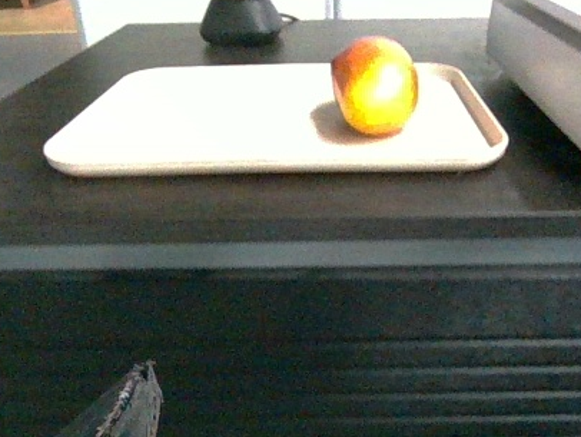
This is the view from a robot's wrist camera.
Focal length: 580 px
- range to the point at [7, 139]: 45.3 centimeters
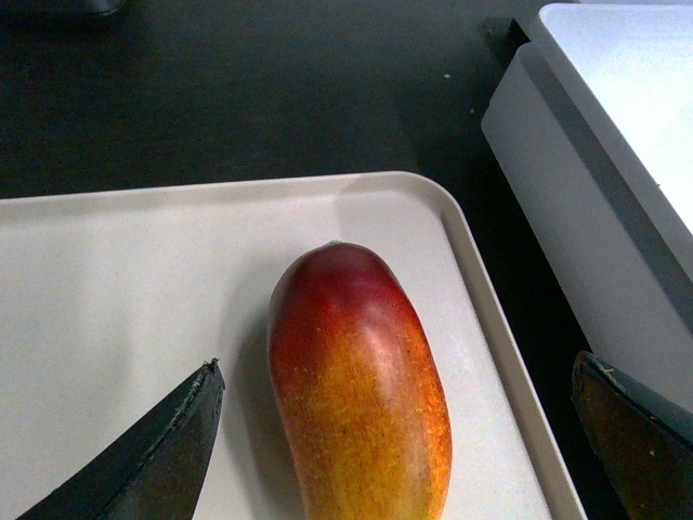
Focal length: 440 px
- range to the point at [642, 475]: 7.9 centimeters
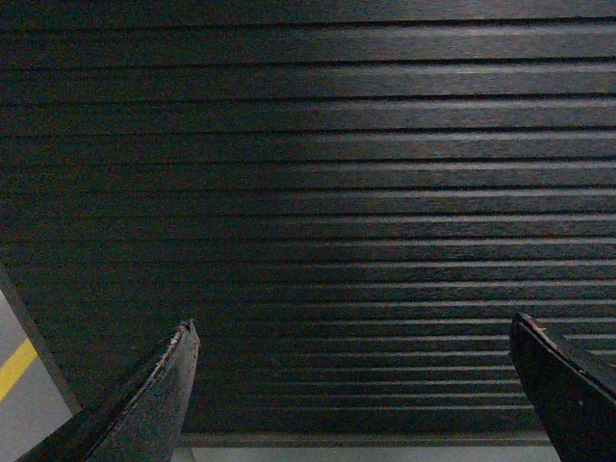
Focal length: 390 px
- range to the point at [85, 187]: 28.0 centimeters
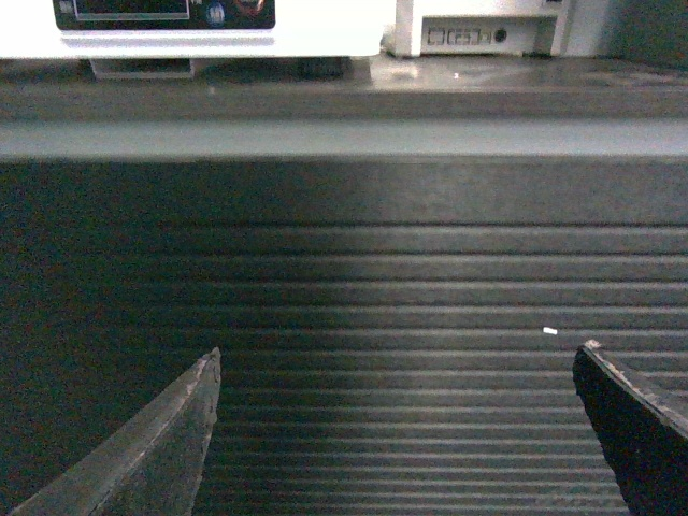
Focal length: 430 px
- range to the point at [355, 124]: 26.4 centimeters
